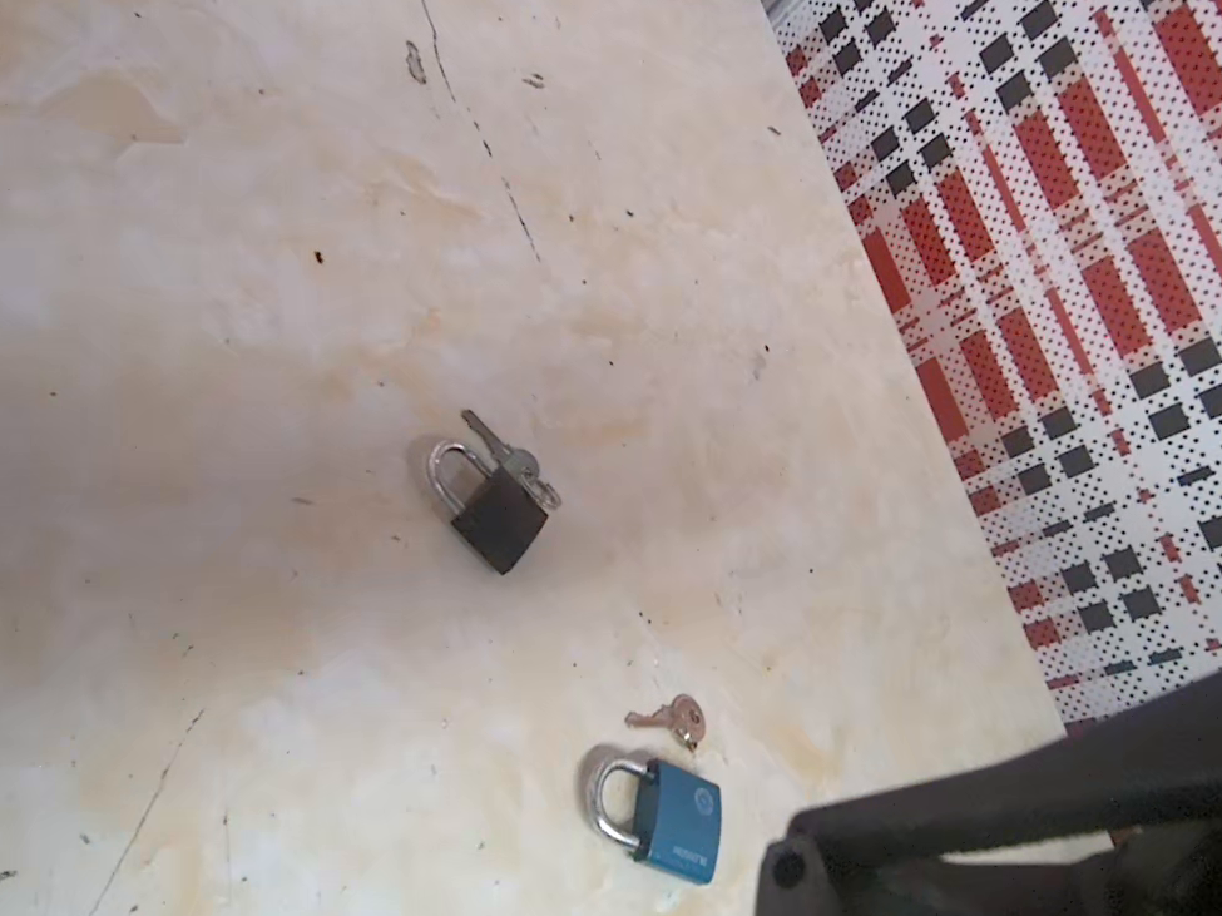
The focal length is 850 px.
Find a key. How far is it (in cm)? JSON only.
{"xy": [679, 717], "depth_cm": 36.8}
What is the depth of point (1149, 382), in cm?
60.7
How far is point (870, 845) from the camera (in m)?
0.124
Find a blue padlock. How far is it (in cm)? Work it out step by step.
Pixel: (679, 806)
Endpoints: (589, 784), (718, 837)
Apparent size = √((718 − 589)² + (837 − 784)²) = 139 px
Physical size ≈ 5.6 cm
Distance = focal length × physical size / apparent size = 850 × 5.6 / 139 = 34.2 cm
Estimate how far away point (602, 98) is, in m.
0.492
